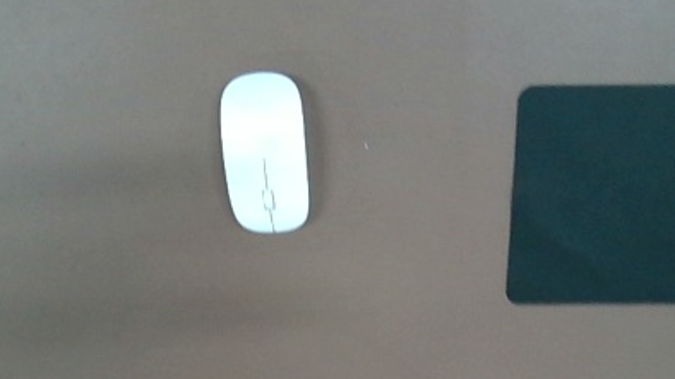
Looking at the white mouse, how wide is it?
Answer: Somewhere near 0.060 meters.
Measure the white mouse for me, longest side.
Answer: I'd guess 0.114 meters.
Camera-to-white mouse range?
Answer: The camera is 0.461 meters from the white mouse.
